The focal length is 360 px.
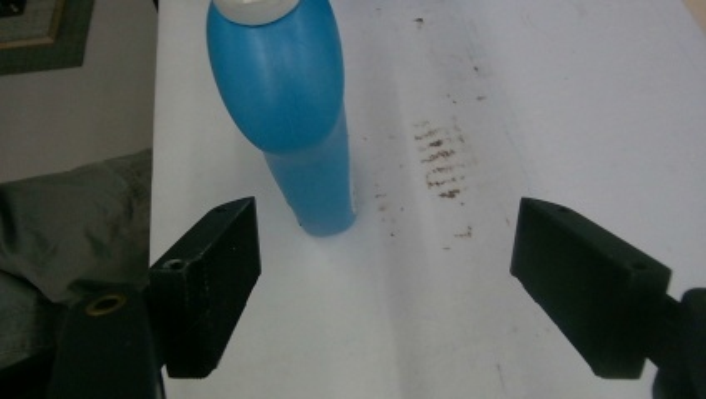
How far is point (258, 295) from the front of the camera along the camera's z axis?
0.869 ft

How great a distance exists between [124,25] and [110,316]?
1582 millimetres

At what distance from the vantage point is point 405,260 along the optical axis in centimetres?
26.8

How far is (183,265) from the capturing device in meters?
0.067

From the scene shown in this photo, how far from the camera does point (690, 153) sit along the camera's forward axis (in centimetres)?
28.6

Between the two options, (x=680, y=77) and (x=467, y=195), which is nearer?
(x=467, y=195)

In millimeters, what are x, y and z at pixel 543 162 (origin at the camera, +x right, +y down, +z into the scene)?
(154, -30, 290)

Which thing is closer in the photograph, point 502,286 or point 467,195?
point 502,286

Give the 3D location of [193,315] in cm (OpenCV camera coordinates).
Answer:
(-3.0, 2.2, 6.8)

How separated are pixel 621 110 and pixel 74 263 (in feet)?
1.740

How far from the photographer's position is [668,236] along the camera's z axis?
264mm

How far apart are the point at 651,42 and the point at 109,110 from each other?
134.9 centimetres

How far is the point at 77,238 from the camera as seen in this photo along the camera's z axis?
0.374 meters

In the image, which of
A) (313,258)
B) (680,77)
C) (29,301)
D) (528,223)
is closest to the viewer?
(528,223)

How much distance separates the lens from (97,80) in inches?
47.28

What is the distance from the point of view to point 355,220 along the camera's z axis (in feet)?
0.920

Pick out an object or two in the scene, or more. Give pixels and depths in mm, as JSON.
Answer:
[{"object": "bottle", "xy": [287, 92], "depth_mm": 136}]

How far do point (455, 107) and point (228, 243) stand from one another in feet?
0.900
